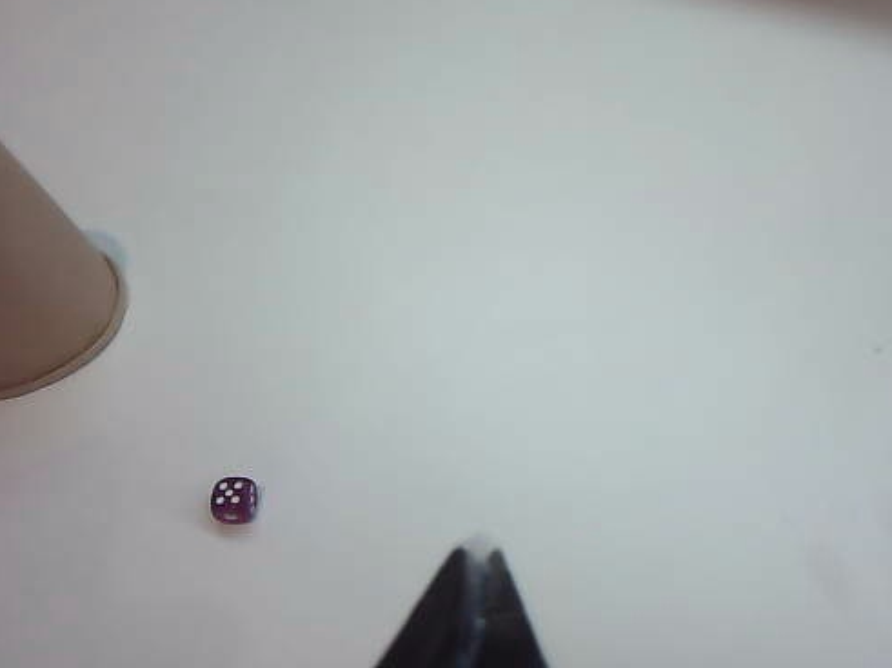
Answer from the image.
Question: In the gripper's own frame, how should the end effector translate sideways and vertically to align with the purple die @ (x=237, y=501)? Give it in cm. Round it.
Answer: left by 10, down by 14

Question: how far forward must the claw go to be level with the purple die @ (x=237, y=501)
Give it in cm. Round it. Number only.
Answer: 12

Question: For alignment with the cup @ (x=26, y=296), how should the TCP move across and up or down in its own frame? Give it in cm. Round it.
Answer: left by 18, down by 9

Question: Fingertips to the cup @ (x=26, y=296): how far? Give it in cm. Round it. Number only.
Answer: 26

